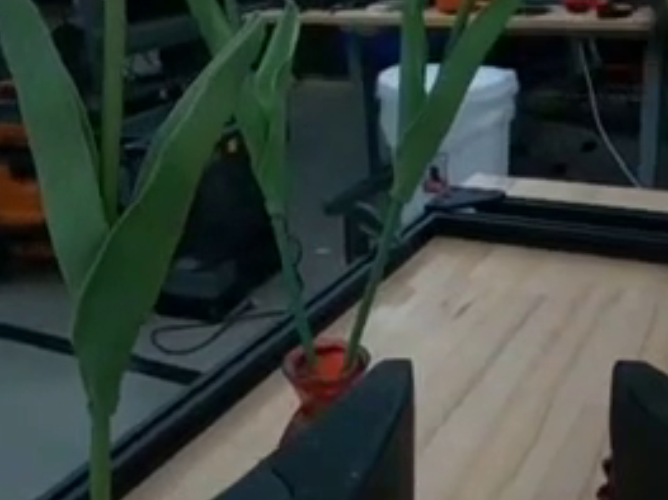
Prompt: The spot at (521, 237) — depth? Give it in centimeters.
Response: 71.4 centimeters.

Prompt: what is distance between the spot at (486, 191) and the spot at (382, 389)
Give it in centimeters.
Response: 72.2 centimeters.

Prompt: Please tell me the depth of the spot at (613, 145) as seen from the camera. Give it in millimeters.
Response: 3145 millimeters.

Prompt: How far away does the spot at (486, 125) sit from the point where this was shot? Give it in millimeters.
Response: 2482 millimeters.

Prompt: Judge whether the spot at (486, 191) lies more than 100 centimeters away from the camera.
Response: No.

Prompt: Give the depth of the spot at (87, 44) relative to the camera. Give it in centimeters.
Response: 352.0 centimeters.

